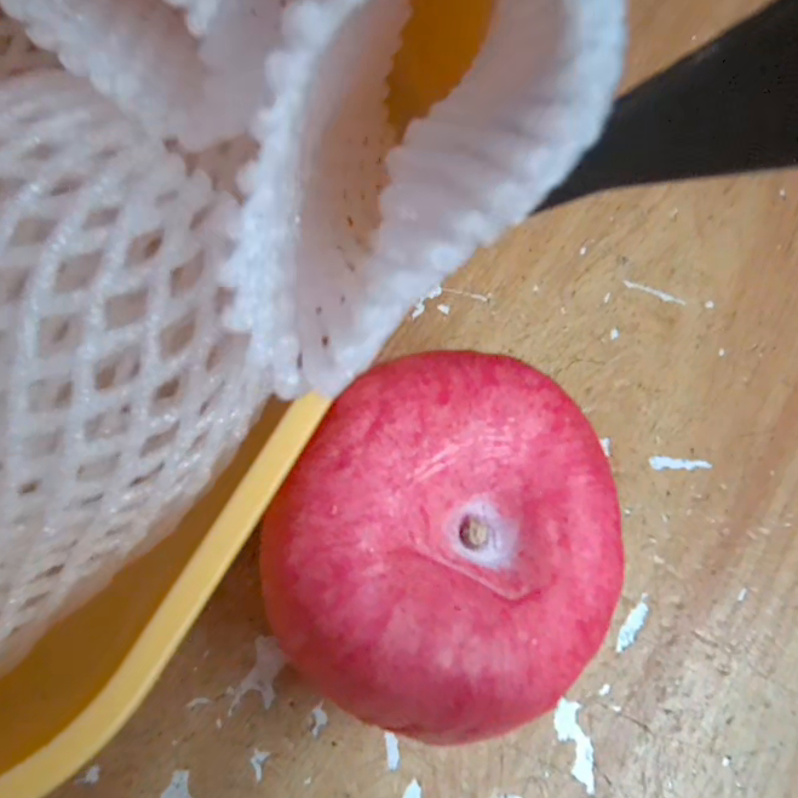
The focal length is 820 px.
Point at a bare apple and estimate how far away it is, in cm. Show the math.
Position in the image: (446, 558)
Edge pixels: (349, 712), (555, 383)
Size in pixels = sqrt((555 - 349)**2 + (712 - 383)**2) = 388 px
Physical size ~ 6.8 cm
Depth = focal length * physical size / size in pixels = 820 * 6.8 / 388 = 14.4 cm
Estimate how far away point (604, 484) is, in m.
0.153
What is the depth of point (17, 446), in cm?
13.5
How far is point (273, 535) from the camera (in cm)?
14.7
